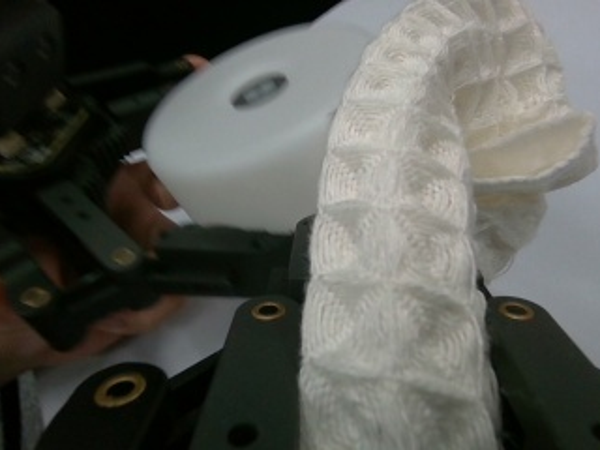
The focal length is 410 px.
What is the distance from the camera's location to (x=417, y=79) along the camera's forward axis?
0.079 m

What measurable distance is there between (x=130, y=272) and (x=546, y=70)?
0.138 meters

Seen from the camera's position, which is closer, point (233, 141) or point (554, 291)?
point (233, 141)

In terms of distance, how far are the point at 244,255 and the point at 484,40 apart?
0.299 feet

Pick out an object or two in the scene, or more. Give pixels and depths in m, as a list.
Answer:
- cylinder [248, 152]: 0.122 m
- cloth [398, 282]: 0.062 m

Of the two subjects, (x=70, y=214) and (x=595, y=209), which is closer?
(x=70, y=214)

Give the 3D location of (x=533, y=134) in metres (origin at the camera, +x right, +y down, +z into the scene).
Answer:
(0.057, -0.022, 0.095)

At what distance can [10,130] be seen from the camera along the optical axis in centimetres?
15.9

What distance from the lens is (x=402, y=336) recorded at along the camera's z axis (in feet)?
0.194

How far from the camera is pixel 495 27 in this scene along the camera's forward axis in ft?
0.310

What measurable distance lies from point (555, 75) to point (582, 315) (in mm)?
112

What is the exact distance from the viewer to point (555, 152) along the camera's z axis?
95 mm

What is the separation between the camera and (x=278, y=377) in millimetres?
62

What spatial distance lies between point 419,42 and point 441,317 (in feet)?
0.193

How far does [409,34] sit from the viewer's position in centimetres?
8.7

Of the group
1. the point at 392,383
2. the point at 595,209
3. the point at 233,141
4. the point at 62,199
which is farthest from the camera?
the point at 595,209

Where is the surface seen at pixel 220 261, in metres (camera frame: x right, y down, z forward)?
(-0.027, 0.013, 0.143)

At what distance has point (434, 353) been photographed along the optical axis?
59 millimetres
